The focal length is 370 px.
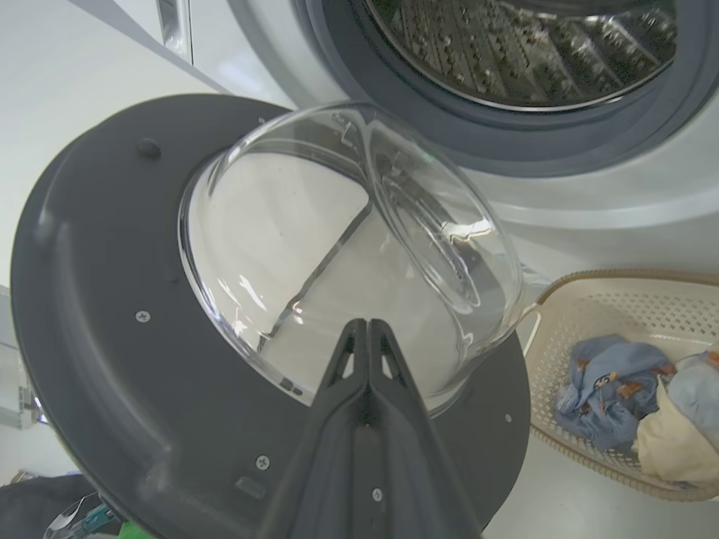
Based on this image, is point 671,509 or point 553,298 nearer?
point 671,509

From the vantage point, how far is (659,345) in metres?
0.49

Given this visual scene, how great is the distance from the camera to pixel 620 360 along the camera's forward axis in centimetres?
48.4

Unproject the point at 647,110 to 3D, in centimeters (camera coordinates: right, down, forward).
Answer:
(21.7, -12.0, 27.6)

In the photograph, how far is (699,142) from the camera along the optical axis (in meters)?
0.27

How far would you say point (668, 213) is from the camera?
1.152 feet

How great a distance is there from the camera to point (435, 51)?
0.46 meters

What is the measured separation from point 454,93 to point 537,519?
59.6 cm

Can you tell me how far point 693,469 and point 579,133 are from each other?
35.7cm

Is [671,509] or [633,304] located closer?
[671,509]

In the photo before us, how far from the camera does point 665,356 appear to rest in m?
0.47

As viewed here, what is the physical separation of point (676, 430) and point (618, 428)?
7.1cm

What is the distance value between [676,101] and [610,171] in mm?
106

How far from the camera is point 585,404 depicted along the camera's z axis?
1.600ft

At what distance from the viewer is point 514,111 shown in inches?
17.02

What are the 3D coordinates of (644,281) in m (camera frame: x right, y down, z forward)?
(0.355, 0.015, 0.461)

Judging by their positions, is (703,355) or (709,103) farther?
(703,355)
